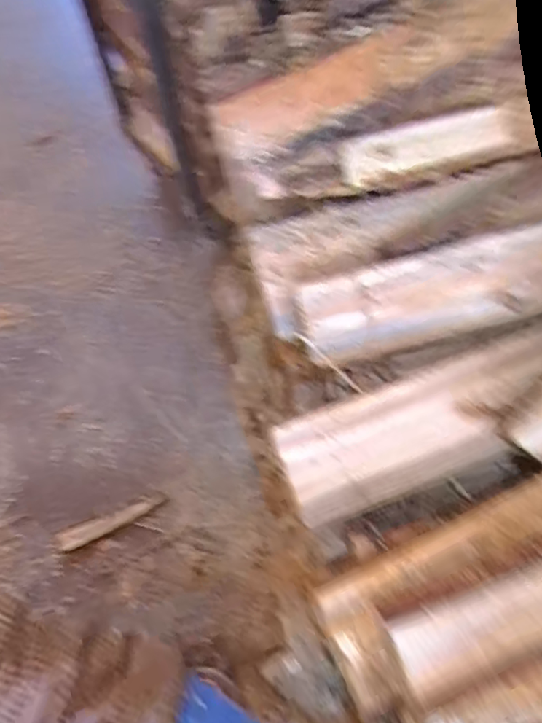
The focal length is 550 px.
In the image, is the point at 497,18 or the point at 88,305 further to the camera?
the point at 88,305

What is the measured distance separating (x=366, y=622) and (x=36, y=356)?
131.7 centimetres

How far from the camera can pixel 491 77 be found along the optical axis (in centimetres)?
40.6

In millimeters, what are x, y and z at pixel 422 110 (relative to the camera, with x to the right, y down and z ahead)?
(110, -182, 398)

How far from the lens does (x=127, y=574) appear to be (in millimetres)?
1151

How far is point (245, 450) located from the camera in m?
1.228

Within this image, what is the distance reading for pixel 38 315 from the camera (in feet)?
4.900

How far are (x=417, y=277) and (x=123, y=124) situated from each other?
1.392 m

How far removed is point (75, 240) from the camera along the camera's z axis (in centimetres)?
157.0

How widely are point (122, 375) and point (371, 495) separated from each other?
1099mm

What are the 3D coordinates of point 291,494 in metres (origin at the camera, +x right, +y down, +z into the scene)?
(0.014, 0.091, 0.374)

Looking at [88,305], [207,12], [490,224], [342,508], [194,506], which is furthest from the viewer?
[88,305]

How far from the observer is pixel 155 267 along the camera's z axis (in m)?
1.533

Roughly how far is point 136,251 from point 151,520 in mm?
762

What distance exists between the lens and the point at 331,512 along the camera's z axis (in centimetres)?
37.3

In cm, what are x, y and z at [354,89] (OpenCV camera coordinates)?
(5.9, -19.1, 38.4)

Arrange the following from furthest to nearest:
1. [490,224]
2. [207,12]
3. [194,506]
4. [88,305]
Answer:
1. [88,305]
2. [194,506]
3. [207,12]
4. [490,224]

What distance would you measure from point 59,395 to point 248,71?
3.789ft

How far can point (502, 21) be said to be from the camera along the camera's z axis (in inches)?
15.36

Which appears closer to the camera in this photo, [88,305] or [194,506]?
[194,506]

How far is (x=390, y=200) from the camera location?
0.432m

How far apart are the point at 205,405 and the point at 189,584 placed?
1.299 ft

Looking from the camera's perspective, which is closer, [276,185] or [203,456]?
[276,185]
